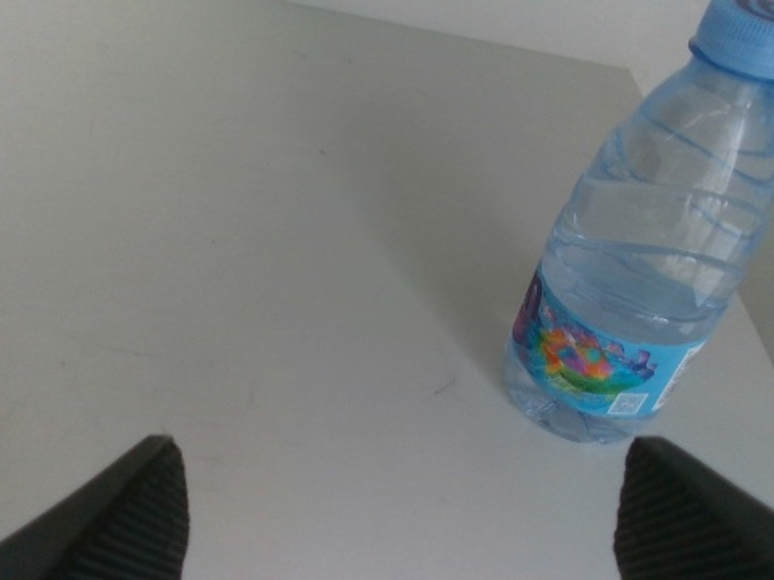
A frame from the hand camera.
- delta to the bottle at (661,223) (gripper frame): Right by 3.3 inches, up by 0.4 inches, forward by 4.8 inches
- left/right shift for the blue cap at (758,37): Right by 3.8 inches
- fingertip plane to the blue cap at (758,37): 4.2 inches
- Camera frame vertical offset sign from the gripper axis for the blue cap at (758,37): Up
